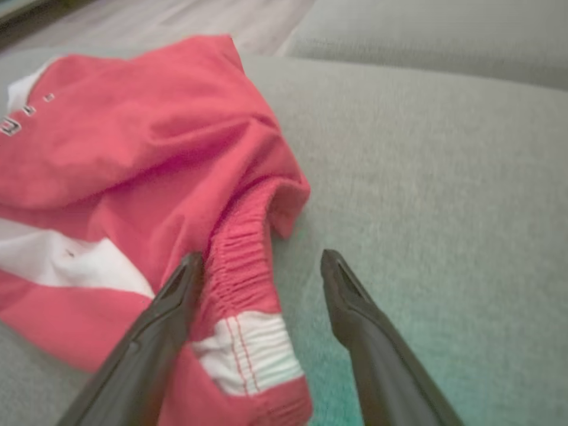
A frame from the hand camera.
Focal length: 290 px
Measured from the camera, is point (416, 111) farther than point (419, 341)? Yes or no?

Yes.

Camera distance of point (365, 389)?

Roughly 6.5 cm.

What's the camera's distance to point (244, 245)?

It's 9.7 cm away.

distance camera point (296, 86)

Point (296, 86) sits about 25.5 cm away.

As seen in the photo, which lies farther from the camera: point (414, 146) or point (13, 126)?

My answer is point (414, 146).

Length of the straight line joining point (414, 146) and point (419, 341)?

Estimated: 12.3 cm.

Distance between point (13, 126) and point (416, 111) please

It's about 25.2 cm.

